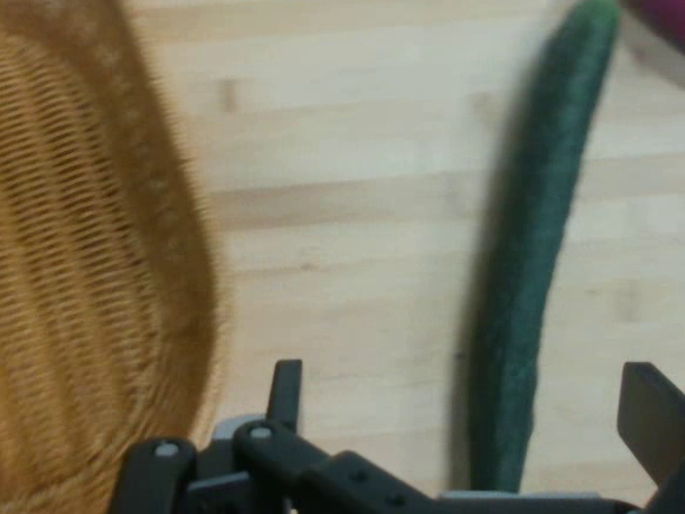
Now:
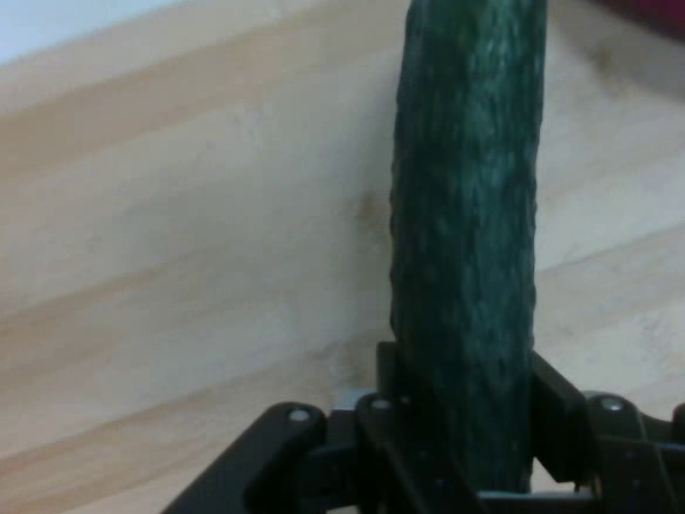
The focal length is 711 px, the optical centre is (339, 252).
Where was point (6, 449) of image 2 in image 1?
[237, 182]
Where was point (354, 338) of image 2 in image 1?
[456, 173]
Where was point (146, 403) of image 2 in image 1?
[326, 178]
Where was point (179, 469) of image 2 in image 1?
[336, 220]
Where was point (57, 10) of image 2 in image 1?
out of view
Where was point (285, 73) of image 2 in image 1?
[453, 14]
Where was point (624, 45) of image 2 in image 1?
[655, 49]
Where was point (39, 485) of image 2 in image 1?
[252, 207]
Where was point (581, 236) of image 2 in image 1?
[605, 149]
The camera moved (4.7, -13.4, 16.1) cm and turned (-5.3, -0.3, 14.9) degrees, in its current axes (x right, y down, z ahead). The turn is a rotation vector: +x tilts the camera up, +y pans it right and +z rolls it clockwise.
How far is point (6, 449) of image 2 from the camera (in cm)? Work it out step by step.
In image 1: (237, 182)
Lens distortion: small
Corrected for the turn = (237, 182) rotated by (5.3, 0.3, -14.9) degrees = (216, 144)
Parallax in y = 144 − 449 = -305 px
Pixels from centre = 144 − 252 = -108 px
Depth = (focal length × move down − pixels from centre × move ahead) ÷ parallax = (711 × (-13.4) − (-108) × 16.1) ÷ (-305) = (-9527.4 − (-1738.8)) ÷ (-305) = -7788.6 ÷ (-305) = 25.5 cm
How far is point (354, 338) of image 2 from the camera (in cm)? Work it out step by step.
In image 1: (456, 173)
Lens distortion: small
Corrected for the turn = (456, 173) rotated by (5.3, 0.3, -14.9) degrees = (428, 78)
Parallax in y = 78 − 338 = -260 px
Pixels from centre = 78 − 252 = -174 px
Depth = (focal length × move down − pixels from centre × move ahead) ÷ parallax = (711 × (-13.4) − (-174) × 16.1) ÷ (-260) = (-9527.4 − (-2801.4)) ÷ (-260) = -6726 ÷ (-260) = 25.9 cm
